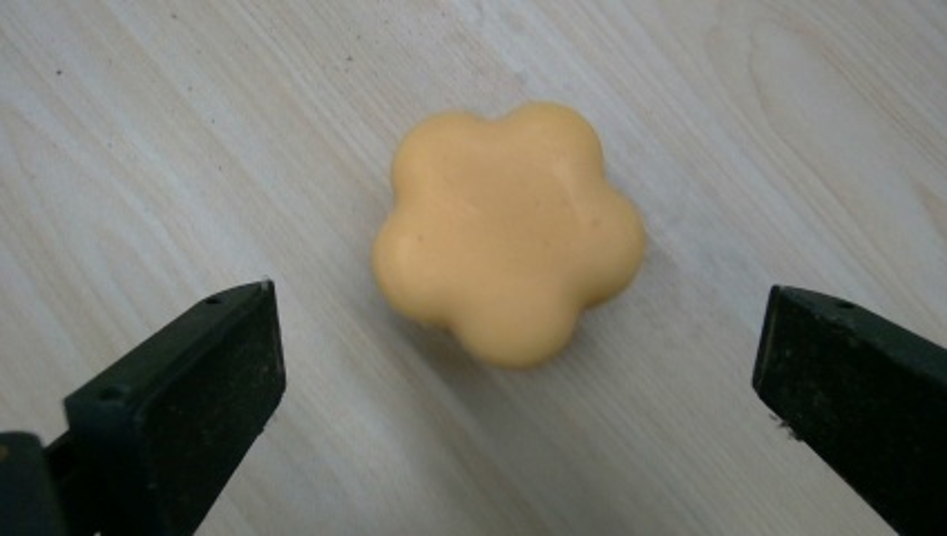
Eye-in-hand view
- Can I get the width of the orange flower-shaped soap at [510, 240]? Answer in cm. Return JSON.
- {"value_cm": 6.2}
